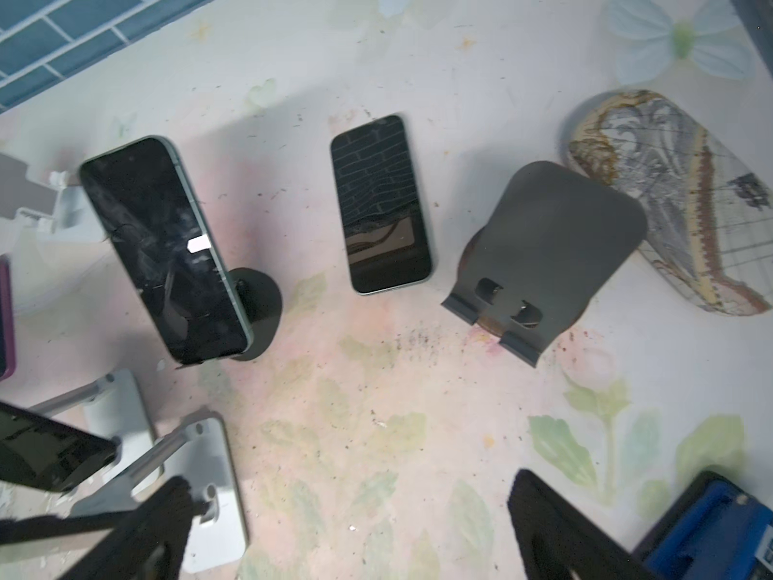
Question: After a quarter turn to the right, which edge would the dark empty stand seen at (547, 256) be closer to, the top or bottom?
Answer: bottom

Question: To get the patterned case seen at (687, 200) out of the picture by the longest sideways route, do I slide it right or left?
Answer: left

